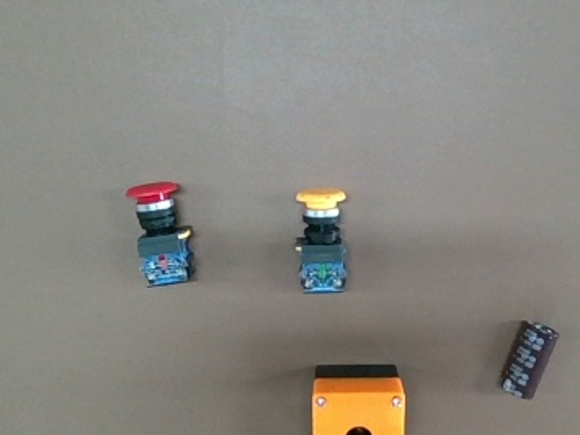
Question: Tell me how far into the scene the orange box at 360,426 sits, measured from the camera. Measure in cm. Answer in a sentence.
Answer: The distance between the lens and the orange box at 360,426 is 48.3 cm.

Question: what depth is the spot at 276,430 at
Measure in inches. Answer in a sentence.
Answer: The spot at 276,430 has a depth from the camera of 21.7 in.

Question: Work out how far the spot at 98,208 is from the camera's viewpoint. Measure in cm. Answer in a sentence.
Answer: The distance between the lens and the spot at 98,208 is 53.2 cm.

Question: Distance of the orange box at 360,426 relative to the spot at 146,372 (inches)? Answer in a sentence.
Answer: The straight-line distance between the spot at 146,372 and the orange box at 360,426 is 7.5 in.

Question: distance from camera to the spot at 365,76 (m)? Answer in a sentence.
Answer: The distance between the lens and the spot at 365,76 is 0.502 m.

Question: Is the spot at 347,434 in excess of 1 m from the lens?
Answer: No.

